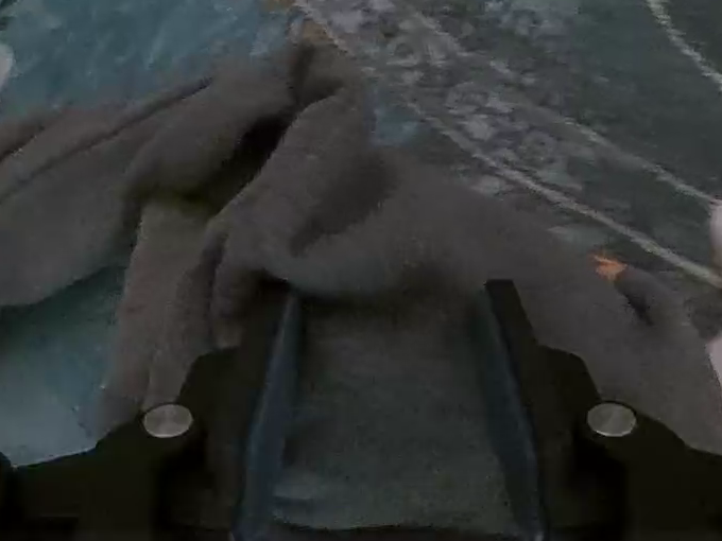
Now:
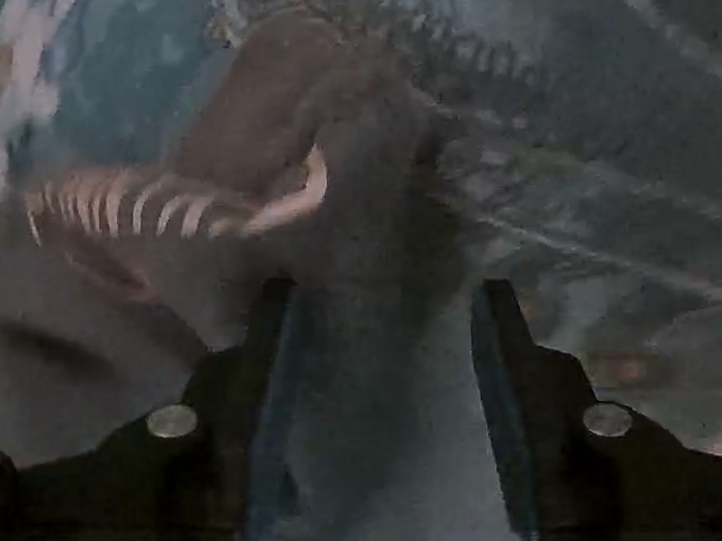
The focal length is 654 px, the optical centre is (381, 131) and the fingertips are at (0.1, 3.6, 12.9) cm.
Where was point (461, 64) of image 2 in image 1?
[487, 18]
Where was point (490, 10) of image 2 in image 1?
out of view
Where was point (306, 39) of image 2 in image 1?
out of view
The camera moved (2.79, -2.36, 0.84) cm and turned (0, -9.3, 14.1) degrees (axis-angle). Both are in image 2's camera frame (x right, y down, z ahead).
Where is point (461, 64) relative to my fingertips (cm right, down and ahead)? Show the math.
In image 1: (487, 18)
Lens distortion: small
With the camera's turn undone = (487, 18) rotated by (0, 9.3, -14.1) degrees = (566, -23)
Shift in x = 566 - 461 = 105 px
Pixels from centre = 566 - 381 = 185 px
Depth = (focal length * move right - pixels from centre * move ahead) / shift = (654 * 2.79 - 185 * 0.84) / 105 = (1824.66 - 155.4) / 105 = 1669.26 / 105 = 15.9 cm
Right of the camera = (x - centre x) * depth / focal length = (461 - 381) * 15.9 / 654 = 1.9 cm
Down from the camera = (y - centre y) * depth / focal length = (64 - 131) * 15.9 / 654 = -1.6 cm
Offset = (right, down, depth) - fingertips = (1.9, -1.6, 15.9) - (0.1, 3.6, 12.9) = (1.8, -5.2, 3.0) cm
Is that point where the fingertips would close? no
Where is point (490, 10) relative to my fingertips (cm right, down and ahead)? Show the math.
In image 1: out of view, so can't triangulate
Depth by eye: about 15.7 cm
Right of the camera = (x - centre x) * depth / focal length = (490 - 381) * 15.7 / 654 = 2.6 cm
Down from the camera = (y - centre y) * depth / focal length = (10 - 131) * 15.7 / 654 = -2.9 cm
Offset = (right, down, depth) - fingertips = (2.6, -2.9, 15.7) - (0.1, 3.6, 12.9) = (2.5, -6.5, 2.8) cm
Is that point where the fingertips would close? no
